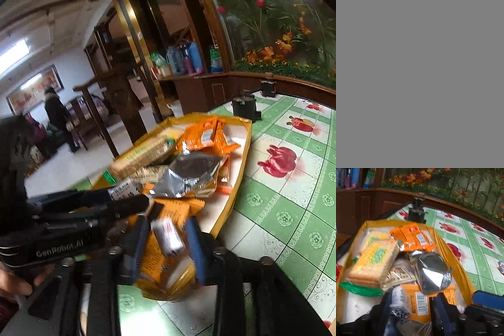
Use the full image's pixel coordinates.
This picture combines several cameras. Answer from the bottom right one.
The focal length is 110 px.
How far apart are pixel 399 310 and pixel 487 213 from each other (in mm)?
1550

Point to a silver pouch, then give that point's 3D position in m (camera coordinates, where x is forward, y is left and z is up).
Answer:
(432, 272), at (0.161, -0.018, -0.029)

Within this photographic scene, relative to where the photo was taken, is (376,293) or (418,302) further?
(418,302)

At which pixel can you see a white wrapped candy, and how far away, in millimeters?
(399, 301), 100 millimeters

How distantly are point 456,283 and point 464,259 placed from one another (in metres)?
0.13

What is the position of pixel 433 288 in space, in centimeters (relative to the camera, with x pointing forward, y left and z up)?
(14.4, -1.8, -4.7)

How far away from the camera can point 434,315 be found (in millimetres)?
118

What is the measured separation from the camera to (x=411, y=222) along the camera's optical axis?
0.28 m

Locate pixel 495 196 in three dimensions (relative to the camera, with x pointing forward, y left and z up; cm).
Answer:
(111.2, -97.1, 75.2)

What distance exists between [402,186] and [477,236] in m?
1.09

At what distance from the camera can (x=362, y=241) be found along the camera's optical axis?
23.0 centimetres

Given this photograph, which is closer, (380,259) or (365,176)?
(380,259)

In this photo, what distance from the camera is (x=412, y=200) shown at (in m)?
1.22

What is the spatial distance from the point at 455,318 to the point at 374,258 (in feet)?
0.39

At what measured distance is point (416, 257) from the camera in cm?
18.3

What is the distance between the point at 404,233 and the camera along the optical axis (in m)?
0.23

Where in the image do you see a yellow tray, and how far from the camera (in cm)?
[454, 261], 21.5 cm

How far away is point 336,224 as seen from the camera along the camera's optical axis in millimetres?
1309

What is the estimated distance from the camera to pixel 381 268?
12.8 cm

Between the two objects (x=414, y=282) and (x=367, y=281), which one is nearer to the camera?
(x=367, y=281)
